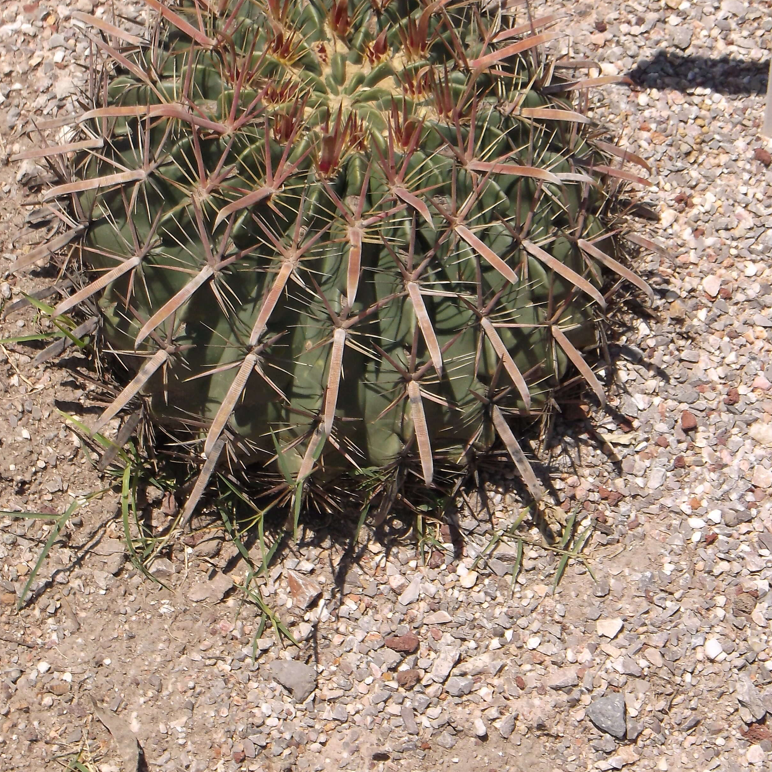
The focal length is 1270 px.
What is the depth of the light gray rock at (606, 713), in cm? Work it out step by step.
Endpoints: (616, 692), (616, 740)
Real span ≈ 10.4 cm
Span in the image = 740 - 692 = 48 px
Depth = focal length * real span / span in the image = 1270 * 10.4 / 48 = 275.2 cm
